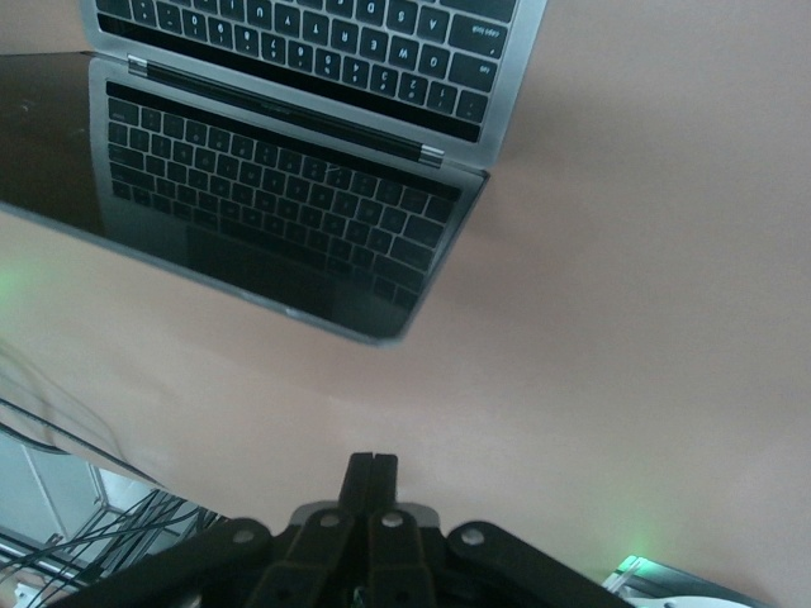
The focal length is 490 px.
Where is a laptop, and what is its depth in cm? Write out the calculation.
Pixel: (294, 151)
Endpoints: (95, 172), (485, 172)
Size in the image = 485 - 95 = 390 px
Actual size ~ 21.9 cm
Distance from the camera = focal length * actual size / size in the image = 490 * 21.9 / 390 = 27.5 cm
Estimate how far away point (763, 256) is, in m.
0.300
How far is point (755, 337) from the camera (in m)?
0.329
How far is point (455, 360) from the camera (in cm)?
41.2
